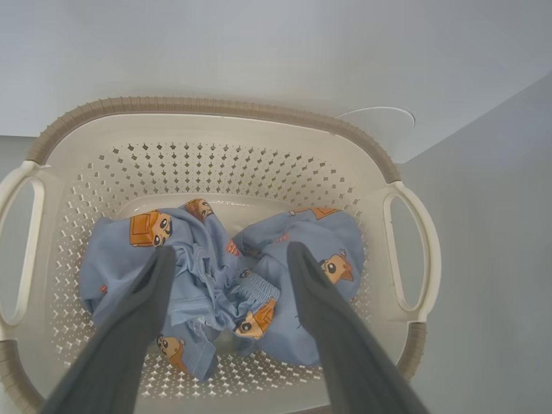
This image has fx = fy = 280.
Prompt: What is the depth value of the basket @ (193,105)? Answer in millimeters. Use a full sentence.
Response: The range from the camera to the basket @ (193,105) is 228 millimeters.

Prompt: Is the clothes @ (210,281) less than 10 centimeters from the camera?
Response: No.

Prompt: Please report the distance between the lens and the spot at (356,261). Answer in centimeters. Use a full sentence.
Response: The depth of the spot at (356,261) is 25.6 centimeters.

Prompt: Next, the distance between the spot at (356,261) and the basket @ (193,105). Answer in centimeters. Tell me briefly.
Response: Straight-line distance, the spot at (356,261) to the basket @ (193,105): 19.3 centimeters.

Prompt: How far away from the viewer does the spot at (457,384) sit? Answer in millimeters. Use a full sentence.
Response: The spot at (457,384) sits 353 millimeters from the camera.

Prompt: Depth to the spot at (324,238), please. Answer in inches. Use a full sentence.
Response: The spot at (324,238) lies at roughly 9.6 inches from the camera.

